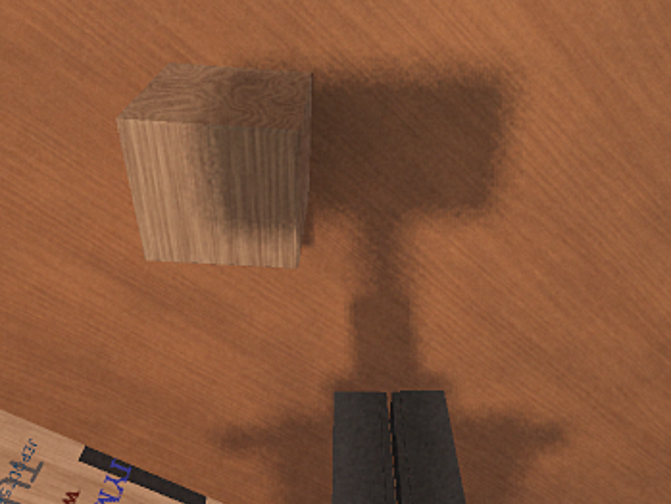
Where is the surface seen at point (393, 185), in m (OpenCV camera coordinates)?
(0.021, -0.025, 0.184)

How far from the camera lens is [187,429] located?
28.3cm

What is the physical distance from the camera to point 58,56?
0.520ft

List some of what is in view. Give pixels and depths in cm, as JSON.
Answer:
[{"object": "block", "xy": [220, 164], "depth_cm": 13.0}]

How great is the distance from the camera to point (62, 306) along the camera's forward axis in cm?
22.7

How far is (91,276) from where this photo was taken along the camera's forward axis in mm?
216

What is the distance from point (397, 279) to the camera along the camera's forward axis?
0.697ft

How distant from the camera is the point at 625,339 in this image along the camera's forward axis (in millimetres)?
231

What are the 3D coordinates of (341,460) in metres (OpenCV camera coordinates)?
(0.001, 0.040, 0.101)

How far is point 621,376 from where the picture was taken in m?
0.247

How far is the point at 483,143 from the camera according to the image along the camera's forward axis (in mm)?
172
